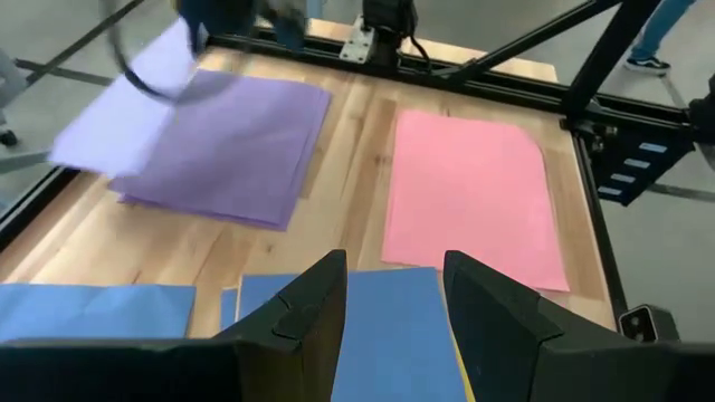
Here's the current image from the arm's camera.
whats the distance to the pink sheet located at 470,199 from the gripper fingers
about 44.5 cm

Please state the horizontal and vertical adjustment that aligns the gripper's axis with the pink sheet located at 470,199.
right by 14.9 cm, down by 11.8 cm

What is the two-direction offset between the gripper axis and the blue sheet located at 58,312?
left by 33.4 cm, down by 18.4 cm

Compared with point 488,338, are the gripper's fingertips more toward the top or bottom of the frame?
top

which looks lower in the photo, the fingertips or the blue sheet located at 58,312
the blue sheet located at 58,312

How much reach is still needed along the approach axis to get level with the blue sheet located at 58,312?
about 22.2 cm

